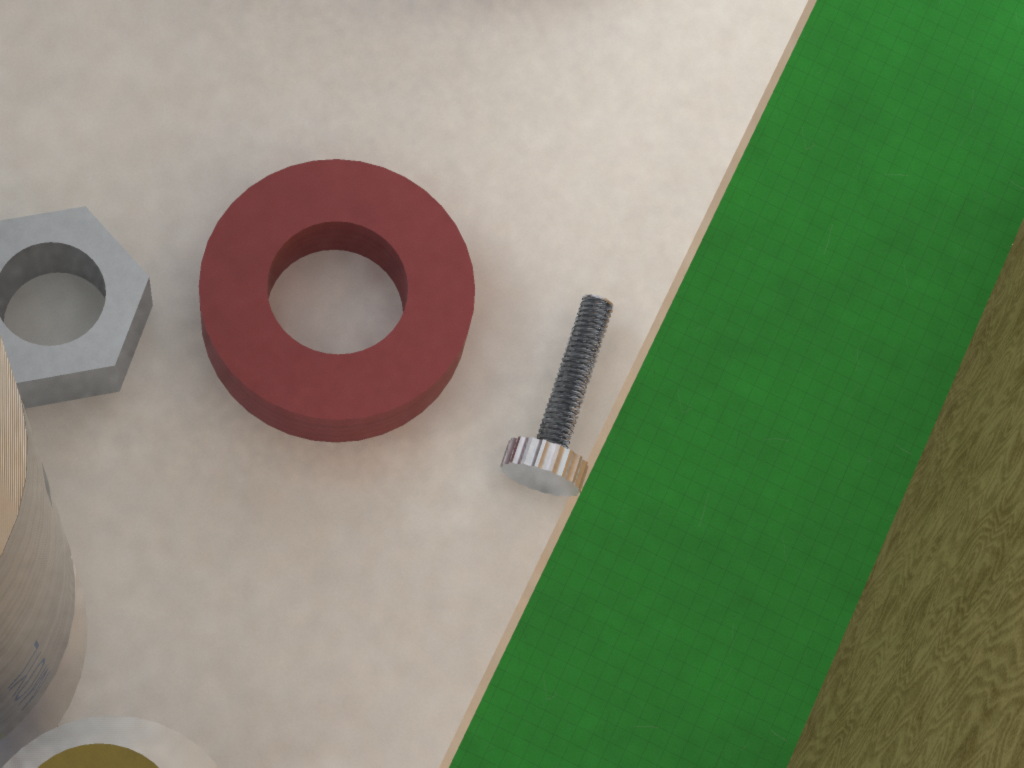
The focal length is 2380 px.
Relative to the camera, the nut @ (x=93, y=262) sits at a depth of 537 millimetres.
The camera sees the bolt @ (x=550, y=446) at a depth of 535 millimetres.
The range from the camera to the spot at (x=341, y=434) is 544 millimetres.
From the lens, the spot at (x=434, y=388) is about 542 millimetres away.
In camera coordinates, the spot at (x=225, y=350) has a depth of 534 millimetres.
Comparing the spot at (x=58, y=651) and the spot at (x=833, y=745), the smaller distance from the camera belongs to the spot at (x=58, y=651).
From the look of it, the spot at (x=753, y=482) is 1229 millimetres from the camera.
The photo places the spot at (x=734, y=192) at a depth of 1276 millimetres.
